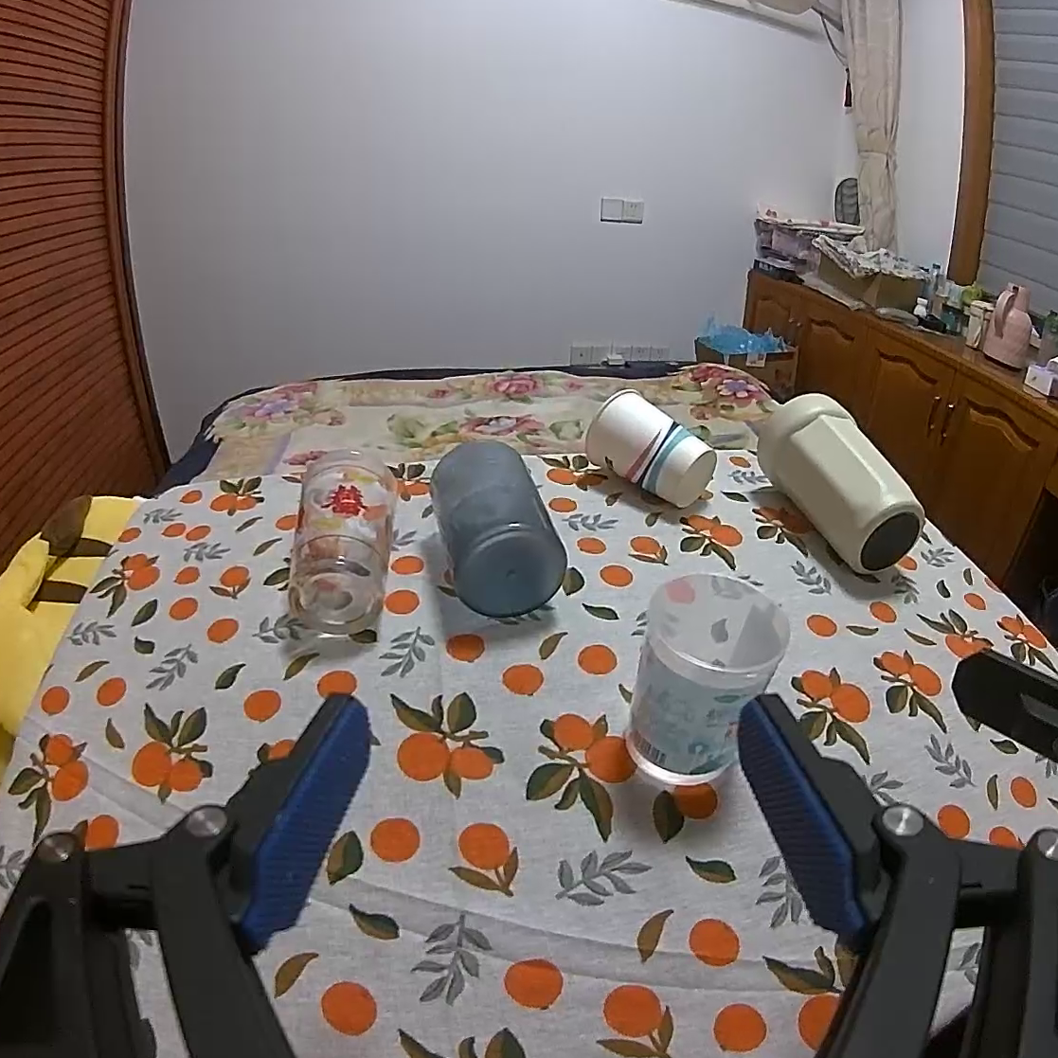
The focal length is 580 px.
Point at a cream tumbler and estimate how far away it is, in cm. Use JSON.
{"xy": [837, 483], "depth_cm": 37.5}
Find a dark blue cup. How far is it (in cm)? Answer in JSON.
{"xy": [496, 530], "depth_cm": 30.2}
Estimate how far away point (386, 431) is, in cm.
115.4
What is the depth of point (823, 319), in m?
1.785
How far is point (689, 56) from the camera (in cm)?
159.2
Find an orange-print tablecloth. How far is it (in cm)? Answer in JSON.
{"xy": [468, 867], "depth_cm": 20.6}
